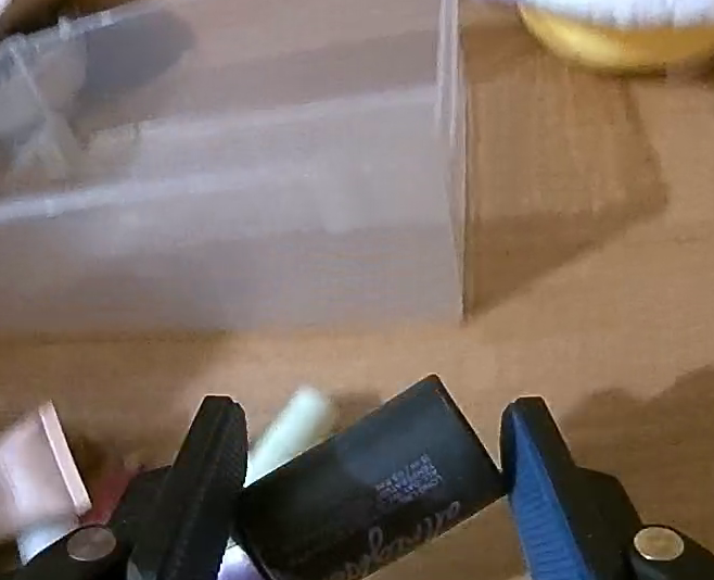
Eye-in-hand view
Q: What's the distance to the spot at 701,365 from the camera position?
A: about 0.185 metres
Q: What's the distance to the spot at 355,180 from the camera position?
A: about 0.176 metres
Q: Can you measure the spot at 629,171 to the spot at 472,531?
A: about 0.157 metres
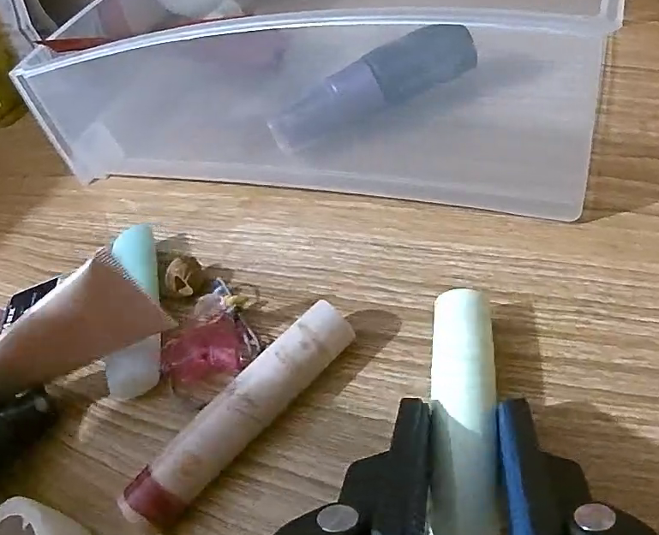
Q: What's the distance to the spot at 36,37 from the camera position?
A: about 0.324 metres
Q: What's the distance to the spot at 151,304 from the camera position?
A: about 0.152 metres
Q: Can you measure the spot at 134,258 to the spot at 486,13?
A: about 0.147 metres
